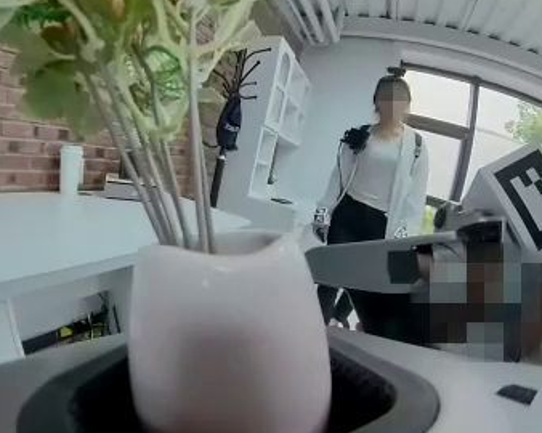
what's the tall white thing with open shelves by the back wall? a shelving unit
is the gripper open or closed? can't tell from this view
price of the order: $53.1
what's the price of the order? $53.1
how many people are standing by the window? just one
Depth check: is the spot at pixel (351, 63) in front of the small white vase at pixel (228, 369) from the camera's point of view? No.
